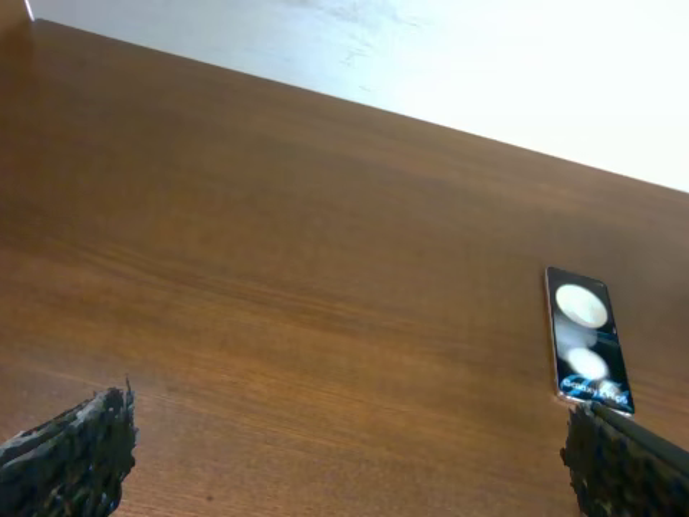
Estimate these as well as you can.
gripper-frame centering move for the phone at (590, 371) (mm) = right by 215 and down by 210
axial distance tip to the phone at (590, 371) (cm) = 27.1
